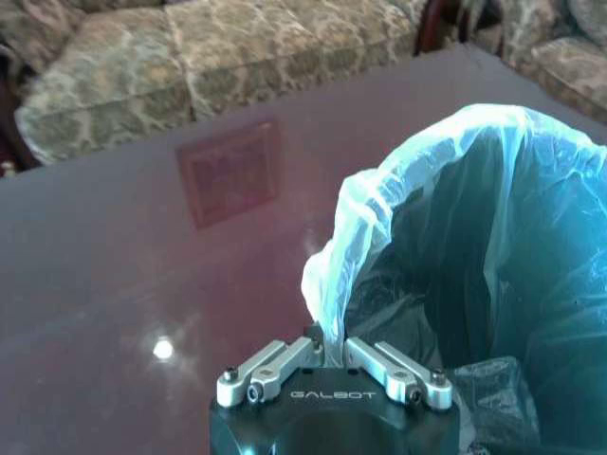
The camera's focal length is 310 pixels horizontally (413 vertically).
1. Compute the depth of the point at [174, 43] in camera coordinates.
Approx. 1226 mm
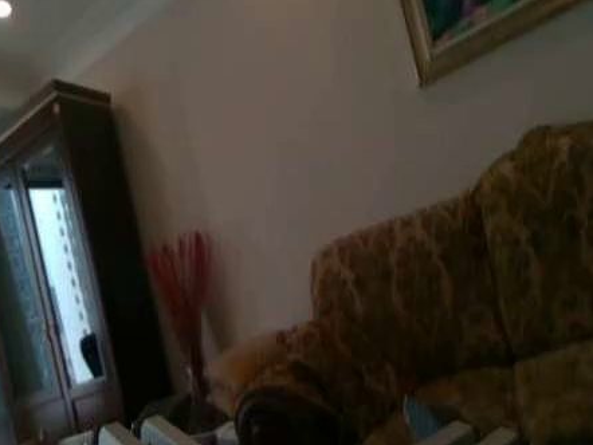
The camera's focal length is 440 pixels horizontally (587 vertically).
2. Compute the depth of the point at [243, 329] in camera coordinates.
Approx. 2455 mm
